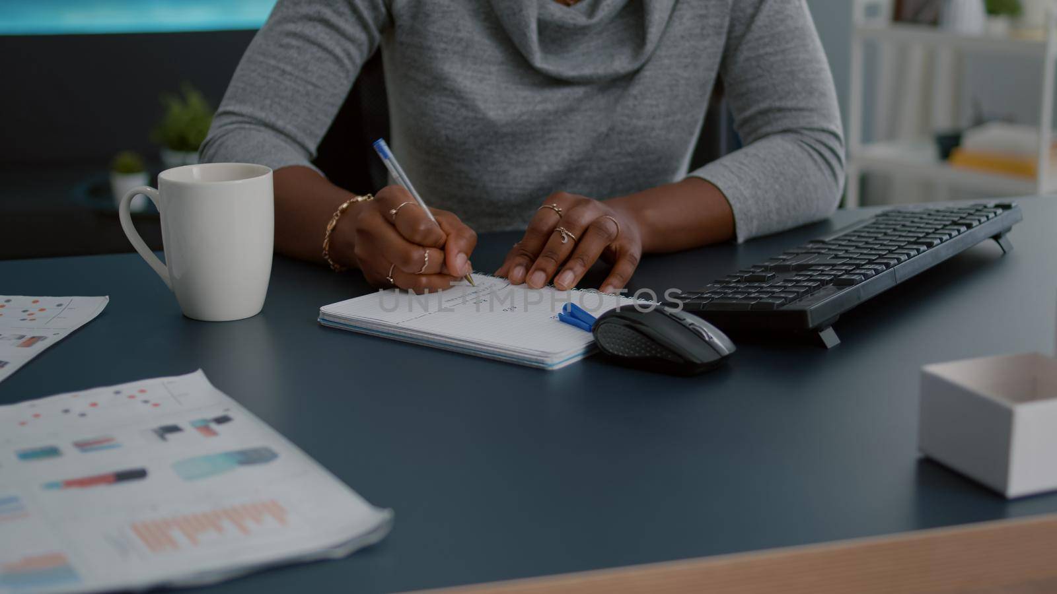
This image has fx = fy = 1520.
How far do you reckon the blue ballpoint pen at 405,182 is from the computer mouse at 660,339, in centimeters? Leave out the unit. 30.2
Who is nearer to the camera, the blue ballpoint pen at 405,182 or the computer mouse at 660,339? computer mouse
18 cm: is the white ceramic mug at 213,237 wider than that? no
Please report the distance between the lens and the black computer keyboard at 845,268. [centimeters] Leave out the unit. 113.4
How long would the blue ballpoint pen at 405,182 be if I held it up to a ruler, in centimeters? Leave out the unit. 13.9
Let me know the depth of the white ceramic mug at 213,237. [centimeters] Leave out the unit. 112.8
